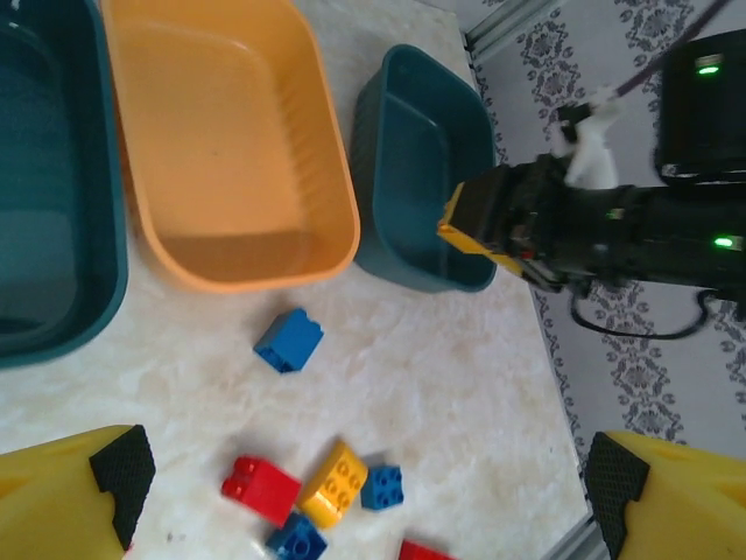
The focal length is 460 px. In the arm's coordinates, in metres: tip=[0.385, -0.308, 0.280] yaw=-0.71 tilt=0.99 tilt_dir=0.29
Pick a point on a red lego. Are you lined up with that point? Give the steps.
Red lego: pixel (258, 484)
Going straight down, the gripper lands at: (104, 438)
Offset right in the picture ≈ 0.092 m
Offset up in the picture ≈ -0.028 m
Picture right, in the arm's axes = (cos(yaw), sin(yaw)) = (cos(-0.71), sin(-0.71)) = (0.758, -0.652)
Picture up, in the arm's axes = (-sin(yaw), cos(yaw)) = (0.652, 0.758)
Move = offset right × picture right + offset up × picture up = 0.092 × (0.758, -0.652) + (-0.028) × (0.652, 0.758) = (0.051, -0.081) m
Goal = tip + move = (0.385, -0.308) + (0.051, -0.081) = (0.436, -0.389) m
Distance to move = √(0.051² + (-0.081)²) = 0.096 m
Lined up (within 0.02 m)? 0.096 ≥ 0.02, so no
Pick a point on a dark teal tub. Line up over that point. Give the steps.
Dark teal tub: pixel (63, 257)
Going straight down, the gripper lands at: (104, 438)
Offset right in the picture ≈ -0.043 m
Offset up in the picture ≈ 0.110 m
Picture right, in the arm's axes = (cos(yaw), sin(yaw)) = (cos(-0.71), sin(-0.71)) = (0.758, -0.652)
Picture up, in the arm's axes = (-sin(yaw), cos(yaw)) = (0.652, 0.758)
Move = offset right × picture right + offset up × picture up = -0.043 × (0.758, -0.652) + 0.110 × (0.652, 0.758) = (0.039, 0.111) m
Goal = tip + move = (0.385, -0.308) + (0.039, 0.111) = (0.424, -0.197) m
Distance to move = √(0.039² + 0.111²) = 0.118 m
Lined up before moving (within 0.02 m)? 0.118 ≥ 0.02, so no
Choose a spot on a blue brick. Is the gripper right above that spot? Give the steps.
Blue brick: pixel (286, 347)
Going straight down, the gripper lands at: (104, 438)
Offset right in the picture ≈ 0.106 m
Offset up in the picture ≈ 0.067 m
Picture right, in the arm's axes = (cos(yaw), sin(yaw)) = (cos(-0.71), sin(-0.71)) = (0.758, -0.652)
Picture up, in the arm's axes = (-sin(yaw), cos(yaw)) = (0.652, 0.758)
Move = offset right × picture right + offset up × picture up = 0.106 × (0.758, -0.652) + 0.067 × (0.652, 0.758) = (0.124, -0.018) m
Goal = tip + move = (0.385, -0.308) + (0.124, -0.018) = (0.509, -0.326) m
Distance to move = √(0.124² + (-0.018)²) = 0.125 m
Lined up (within 0.02 m)? 0.125 ≥ 0.02, so no
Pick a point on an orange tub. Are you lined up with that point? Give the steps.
Orange tub: pixel (245, 204)
Going straight down, the gripper lands at: (104, 438)
Offset right in the picture ≈ 0.072 m
Offset up in the picture ≈ 0.185 m
Picture right, in the arm's axes = (cos(yaw), sin(yaw)) = (cos(-0.71), sin(-0.71)) = (0.758, -0.652)
Picture up, in the arm's axes = (-sin(yaw), cos(yaw)) = (0.652, 0.758)
Move = offset right × picture right + offset up × picture up = 0.072 × (0.758, -0.652) + 0.185 × (0.652, 0.758) = (0.175, 0.093) m
Goal = tip + move = (0.385, -0.308) + (0.175, 0.093) = (0.560, -0.215) m
Distance to move = √(0.175² + 0.093²) = 0.198 m
Lined up (within 0.02 m)? 0.198 ≥ 0.02, so no
